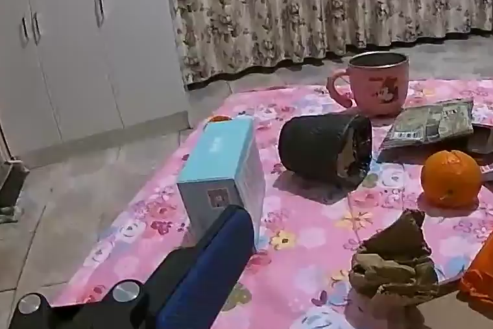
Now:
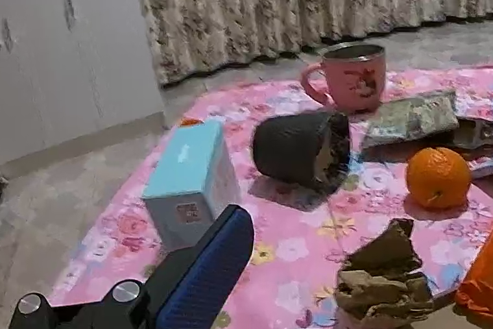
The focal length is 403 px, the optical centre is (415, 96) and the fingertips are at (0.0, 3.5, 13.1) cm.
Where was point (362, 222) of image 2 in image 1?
[379, 216]
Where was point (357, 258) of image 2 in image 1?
[371, 244]
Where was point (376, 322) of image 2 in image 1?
[385, 300]
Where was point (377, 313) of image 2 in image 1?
[387, 291]
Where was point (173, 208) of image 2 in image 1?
[205, 193]
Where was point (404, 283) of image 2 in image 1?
[413, 267]
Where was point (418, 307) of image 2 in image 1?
[424, 289]
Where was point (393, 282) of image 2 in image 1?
[403, 266]
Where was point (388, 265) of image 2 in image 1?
[400, 252]
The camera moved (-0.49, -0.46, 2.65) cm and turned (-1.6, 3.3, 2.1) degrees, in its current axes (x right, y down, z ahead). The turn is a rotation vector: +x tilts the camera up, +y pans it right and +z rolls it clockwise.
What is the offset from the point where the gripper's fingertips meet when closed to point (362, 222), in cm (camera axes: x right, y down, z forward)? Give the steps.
Same point in image 1: (379, 216)
Lens distortion: small
Without the rotation = (379, 216) rotated by (1.6, -3.3, -2.1) degrees = (360, 206)
Disparity in y = 206 - 222 = -16 px
Pixels from centre = 206 - 96 = 110 px
Depth = (focal length * move down - pixels from centre * move ahead) / disparity = (403 * (-0.46) - 110 * 2.65) / (-16) = (-185.38 - 291.5) / (-16) = -476.88 / (-16) = 29.8 cm
Right of the camera: about -4.0 cm
Down from the camera: about 9.7 cm
From the fingertips = (right, down, depth) - fingertips = (-4.0, 9.7, 29.8) - (0.0, 3.5, 13.1) = (-4.0, 6.2, 16.7) cm
Between the fingers? no
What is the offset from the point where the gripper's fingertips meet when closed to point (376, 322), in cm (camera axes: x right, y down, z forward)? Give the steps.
Same point in image 1: (385, 300)
Lens distortion: too large to triangulate
Estimated depth: about 17.6 cm
Right of the camera: about -1.9 cm
Down from the camera: about 11.2 cm
From the fingertips = (right, down, depth) - fingertips = (-1.9, 11.2, 17.6) - (0.0, 3.5, 13.1) = (-1.9, 7.7, 4.5) cm
Between the fingers? no
